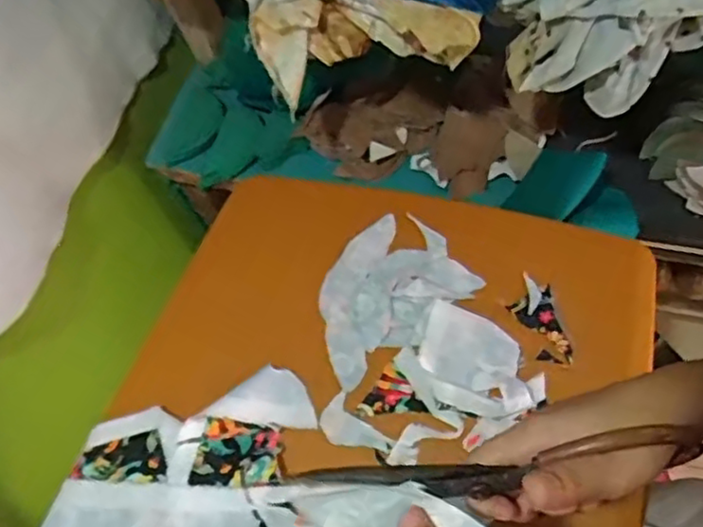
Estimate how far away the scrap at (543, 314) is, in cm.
63.1
